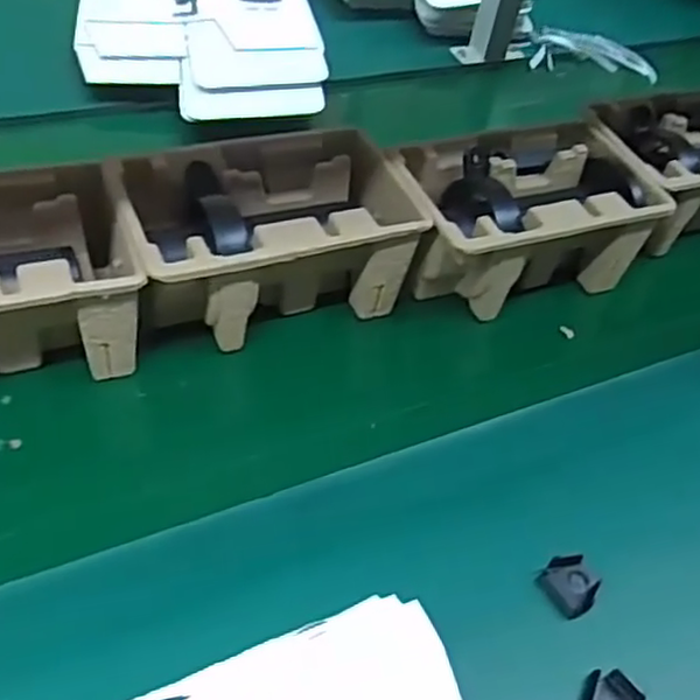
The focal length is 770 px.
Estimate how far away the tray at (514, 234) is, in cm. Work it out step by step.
Edge pixels: (420, 247), (676, 205)
Physical size ≈ 23.6 cm
Size in the image = √((676 − 420)² + (247 − 205)²) = 259 px
Depth = focal length × physical size ÷ size in the image = 770 × 23.6 ÷ 259 = 70.2 cm
